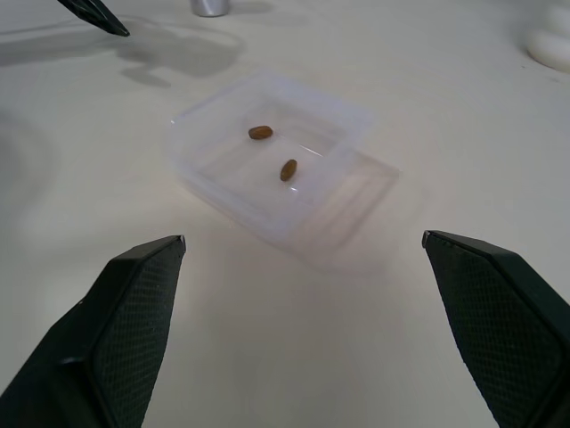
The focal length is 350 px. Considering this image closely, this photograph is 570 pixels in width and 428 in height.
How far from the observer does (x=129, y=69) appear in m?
0.360

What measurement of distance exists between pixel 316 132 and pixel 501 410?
24.9 centimetres

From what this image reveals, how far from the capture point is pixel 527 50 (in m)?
0.440

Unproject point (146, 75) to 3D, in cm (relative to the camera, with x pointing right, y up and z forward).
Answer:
(-13.3, 13.6, 35.3)

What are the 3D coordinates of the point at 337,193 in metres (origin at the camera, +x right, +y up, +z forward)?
(0.041, 0.012, 0.250)

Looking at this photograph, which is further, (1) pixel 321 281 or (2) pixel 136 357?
(1) pixel 321 281

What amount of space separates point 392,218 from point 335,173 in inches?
2.11

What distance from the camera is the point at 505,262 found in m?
0.072

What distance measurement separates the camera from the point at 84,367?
0.180ft

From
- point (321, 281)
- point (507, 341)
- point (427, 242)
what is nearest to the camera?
point (507, 341)

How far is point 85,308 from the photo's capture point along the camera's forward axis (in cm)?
6.3

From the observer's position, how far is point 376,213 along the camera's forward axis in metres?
0.240

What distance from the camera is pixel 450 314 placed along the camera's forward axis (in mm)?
90

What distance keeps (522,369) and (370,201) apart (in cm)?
18.8

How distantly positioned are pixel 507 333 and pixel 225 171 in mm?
216

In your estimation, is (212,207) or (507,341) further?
(212,207)

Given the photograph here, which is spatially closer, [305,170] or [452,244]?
[452,244]

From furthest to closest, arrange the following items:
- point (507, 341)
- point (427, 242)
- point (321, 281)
1. point (321, 281)
2. point (427, 242)
3. point (507, 341)

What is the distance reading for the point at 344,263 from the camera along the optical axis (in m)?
0.210

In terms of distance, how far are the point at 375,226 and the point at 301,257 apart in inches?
2.23

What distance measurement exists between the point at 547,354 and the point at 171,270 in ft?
0.269

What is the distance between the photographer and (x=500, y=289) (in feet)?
0.228

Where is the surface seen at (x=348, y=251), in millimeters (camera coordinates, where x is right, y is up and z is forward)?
(43, -25, 217)
